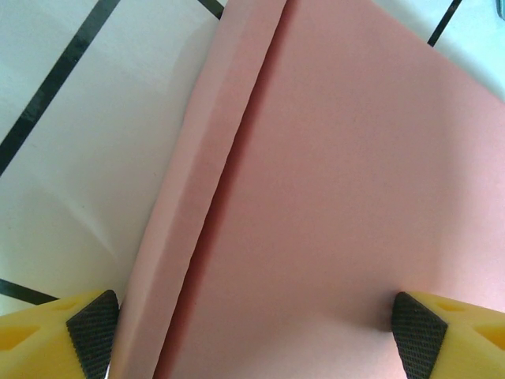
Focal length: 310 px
Seen from the wrist camera, the pink sheet located at (340, 174) is offset from the fingertips by 29mm to the right.
In the pointing direction, the distance still to close between the jaws and the pink sheet located at (340, 174) is 28mm.
In the gripper's frame, the pink sheet located at (340, 174) sits relative to its pointing line, up or down, at 30mm up.
